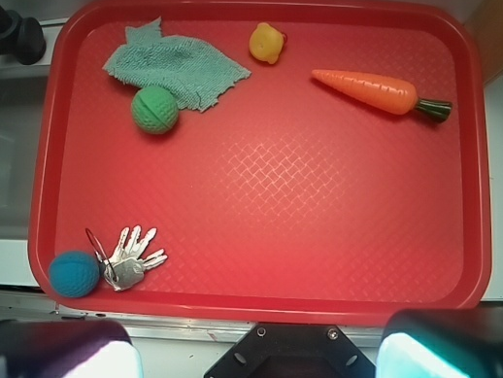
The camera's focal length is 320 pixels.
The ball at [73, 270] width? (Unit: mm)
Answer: 41
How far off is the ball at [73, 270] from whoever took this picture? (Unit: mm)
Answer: 259
